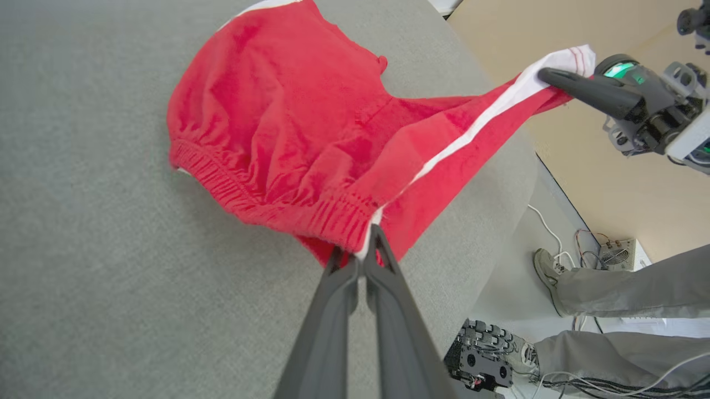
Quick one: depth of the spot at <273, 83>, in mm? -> 253 millimetres.
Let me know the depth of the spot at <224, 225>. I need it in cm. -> 21.3 centimetres.
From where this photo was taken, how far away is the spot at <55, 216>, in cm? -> 16.7 centimetres.
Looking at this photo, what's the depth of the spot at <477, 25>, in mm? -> 1073 millimetres.
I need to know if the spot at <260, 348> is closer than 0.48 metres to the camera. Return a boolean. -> True
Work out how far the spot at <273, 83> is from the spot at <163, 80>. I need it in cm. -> 10.0 centimetres.
